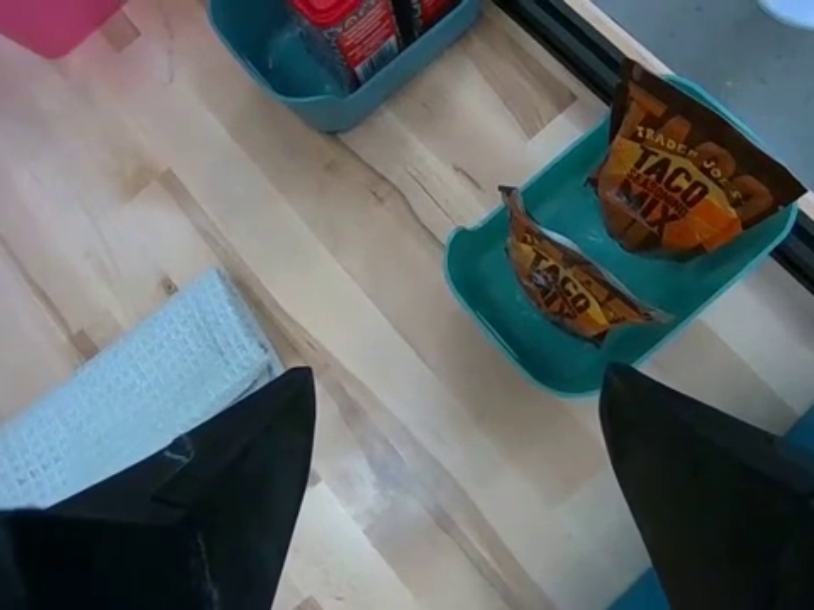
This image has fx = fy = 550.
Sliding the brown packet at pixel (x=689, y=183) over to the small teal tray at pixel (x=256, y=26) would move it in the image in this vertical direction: up.
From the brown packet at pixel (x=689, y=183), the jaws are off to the left as seen in the photo.
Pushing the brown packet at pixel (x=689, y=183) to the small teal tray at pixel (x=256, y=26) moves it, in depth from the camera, farther
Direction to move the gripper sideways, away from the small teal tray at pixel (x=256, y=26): right.
